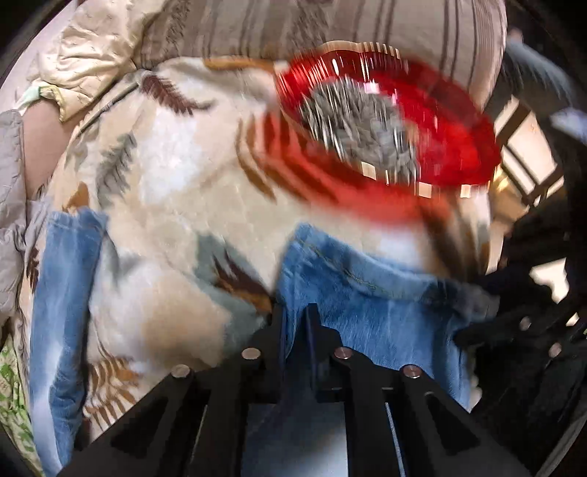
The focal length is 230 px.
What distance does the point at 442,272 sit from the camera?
138 millimetres

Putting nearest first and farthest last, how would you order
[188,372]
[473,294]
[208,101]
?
[188,372] → [473,294] → [208,101]

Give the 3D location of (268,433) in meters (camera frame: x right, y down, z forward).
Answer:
(-0.015, 0.113, 0.107)

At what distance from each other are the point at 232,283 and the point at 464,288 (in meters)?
0.16

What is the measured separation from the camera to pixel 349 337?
0.12 m

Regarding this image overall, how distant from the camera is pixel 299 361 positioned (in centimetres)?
12.1

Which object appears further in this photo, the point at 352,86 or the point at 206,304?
the point at 352,86

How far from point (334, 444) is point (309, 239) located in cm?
13.7

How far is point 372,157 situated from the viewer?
0.16 meters

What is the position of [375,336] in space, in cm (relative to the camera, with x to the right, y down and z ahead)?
(5.0, 5.0, 12.3)

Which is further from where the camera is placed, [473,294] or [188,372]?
[473,294]

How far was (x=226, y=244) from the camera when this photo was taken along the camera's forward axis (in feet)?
0.51

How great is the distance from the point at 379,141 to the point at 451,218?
3.54 inches

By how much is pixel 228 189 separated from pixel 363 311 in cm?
13.2

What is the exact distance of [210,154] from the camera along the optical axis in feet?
0.59

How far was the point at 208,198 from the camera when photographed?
0.17 metres

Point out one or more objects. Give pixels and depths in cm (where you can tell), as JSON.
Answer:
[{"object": "striped pillow", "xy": [330, 26]}, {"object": "pants", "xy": [374, 312], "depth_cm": 12.8}]

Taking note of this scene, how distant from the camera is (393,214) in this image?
15.2 cm
